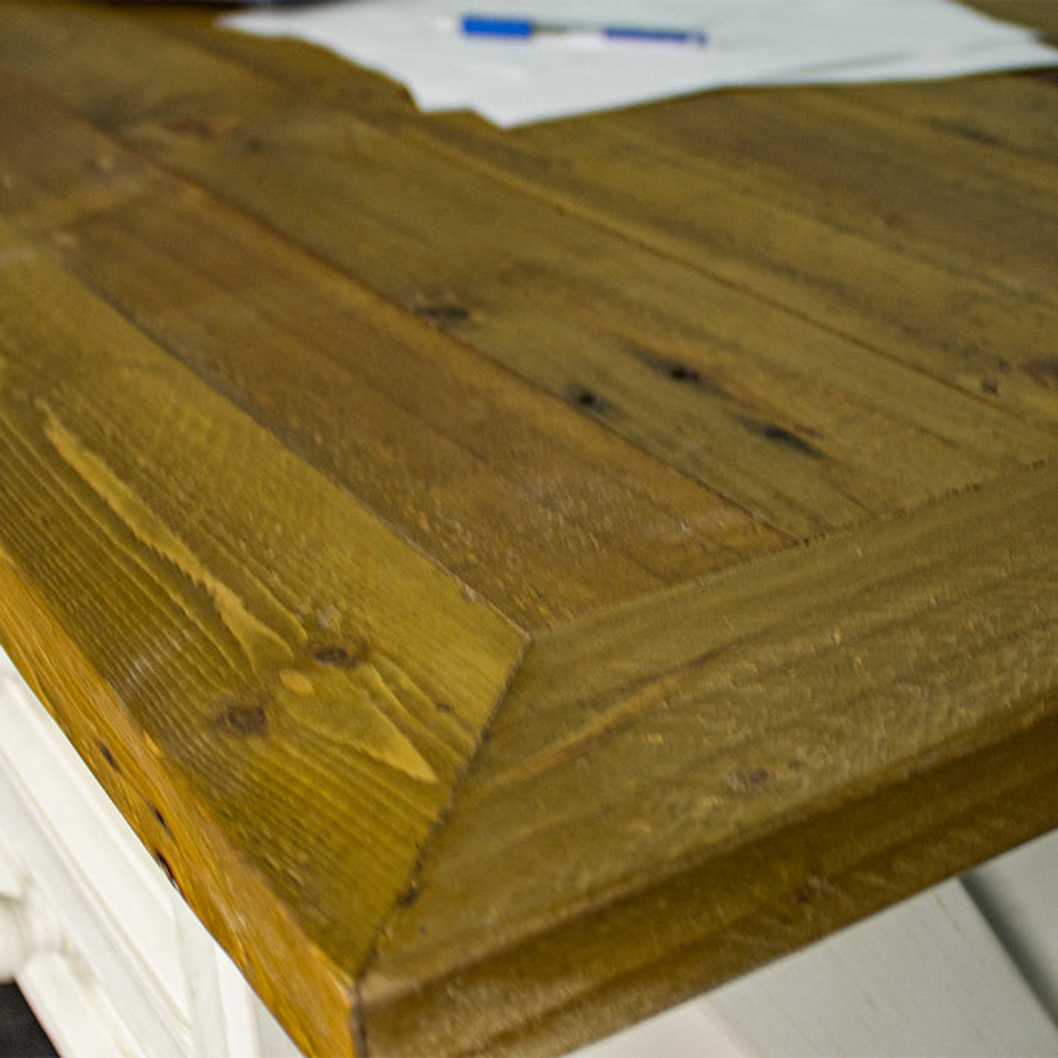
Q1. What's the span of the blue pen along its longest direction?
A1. about 14.0 cm

